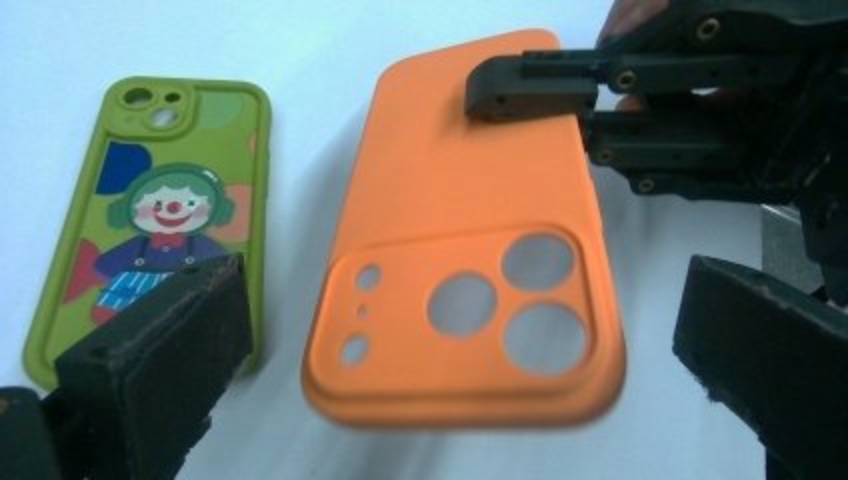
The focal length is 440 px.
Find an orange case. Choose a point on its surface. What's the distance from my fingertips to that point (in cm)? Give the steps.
Where the fingertips would meet: pixel (461, 269), depth ≈ 11.4 cm
Orange case: pixel (469, 185), depth ≈ 12.6 cm
Forward = object depth - fingertip depth = 12.6 - 11.4 = 1.2 cm
Right of the fingertips ≈ 0.3 cm
Down from the fingertips ≈ -2.4 cm
Straight-line distance = √(forward² + right² + down²) = √(1.2² + 0.3² + (-2.4)²) = 2.7 cm
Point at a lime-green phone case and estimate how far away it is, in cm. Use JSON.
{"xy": [167, 211], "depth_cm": 18.2}
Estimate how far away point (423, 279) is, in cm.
11.4
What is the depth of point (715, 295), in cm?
7.7
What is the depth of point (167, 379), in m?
0.063
